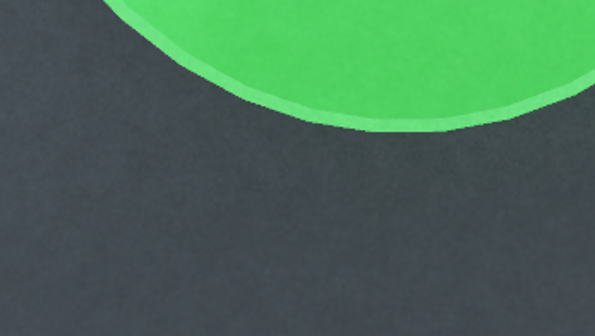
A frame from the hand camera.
Find the depth of pixel column 189, row 54.
(1) 0.115 metres (2) 0.162 metres
-> 2
Find the depth of pixel column 587, row 45.
(1) 0.164 metres (2) 0.292 metres (3) 0.092 metres (4) 0.522 metres
-> 1
Find the depth of pixel column 230, row 182.
(1) 0.375 metres (2) 0.214 metres
-> 2
Find the depth of pixel column 114, row 302.
(1) 0.084 metres (2) 0.371 metres (3) 0.226 metres (4) 0.137 metres
-> 3
Find the depth of pixel column 189, row 26.
(1) 0.119 metres (2) 0.060 metres (3) 0.084 metres (4) 0.167 metres
-> 4
Find the depth of pixel column 23, row 285.
(1) 0.225 metres (2) 0.323 metres
-> 1
What's the camera's distance to pixel column 360, row 252?
(1) 0.895 metres (2) 0.218 metres (3) 0.441 metres
-> 2
Compute the norm of the vector from pixel column 230, row 182 to pixel column 360, row 252.
(1) 0.022 metres (2) 0.011 metres (3) 0.045 metres
-> 3
